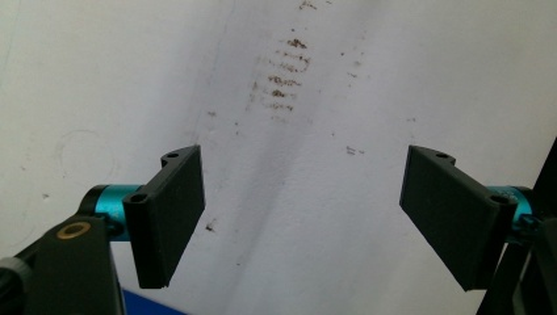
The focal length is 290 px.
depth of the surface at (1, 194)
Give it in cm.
26.5 cm
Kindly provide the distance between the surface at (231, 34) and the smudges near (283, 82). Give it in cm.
6.0 cm
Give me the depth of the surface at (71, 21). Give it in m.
0.249 m
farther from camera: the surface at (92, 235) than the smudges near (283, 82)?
No
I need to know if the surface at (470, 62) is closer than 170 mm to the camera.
No
